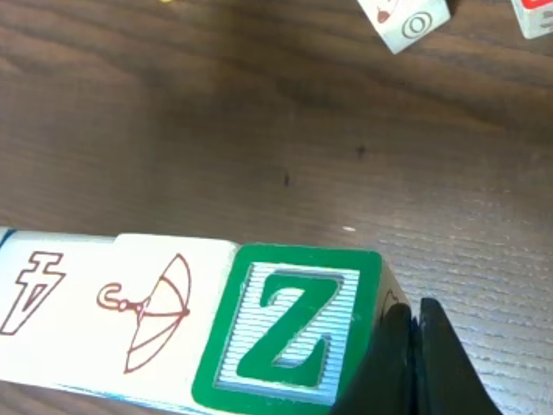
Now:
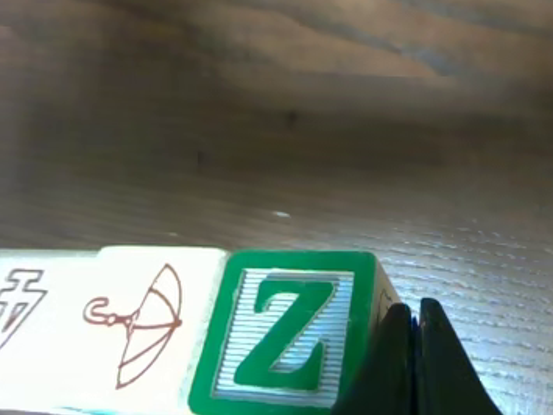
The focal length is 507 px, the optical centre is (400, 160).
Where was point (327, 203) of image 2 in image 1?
[387, 221]
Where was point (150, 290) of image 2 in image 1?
moved
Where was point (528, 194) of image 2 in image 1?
[552, 217]
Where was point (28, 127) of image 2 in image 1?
[147, 154]
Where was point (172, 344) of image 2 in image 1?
moved
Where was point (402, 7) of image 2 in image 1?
[451, 66]
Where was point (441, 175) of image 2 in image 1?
[481, 200]
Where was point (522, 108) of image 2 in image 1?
[547, 147]
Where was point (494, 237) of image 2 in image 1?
[523, 252]
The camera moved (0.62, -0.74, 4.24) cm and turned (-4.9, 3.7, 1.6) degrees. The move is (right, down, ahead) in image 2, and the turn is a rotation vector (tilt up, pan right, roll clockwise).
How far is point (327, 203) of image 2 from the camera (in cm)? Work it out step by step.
Same point in image 1: (387, 221)
Lens distortion: small
Corrected for the turn = (387, 221) rotated by (4.9, -3.7, -1.6) degrees = (355, 178)
Disparity in x = 355 - 327 = 28 px
Pixels from centre = 355 - 400 = -45 px
Depth = (focal length * move right - pixels from centre * move ahead) / disparity = (507 * 0.62 - (-45) * 4.24) / 28 = (314.34 - (-190.8)) / 28 = 505.14 / 28 = 18.0 cm
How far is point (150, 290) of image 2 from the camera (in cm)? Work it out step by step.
Same point in image 1: it moved, so can't triangulate
Depth: about 9.5 cm
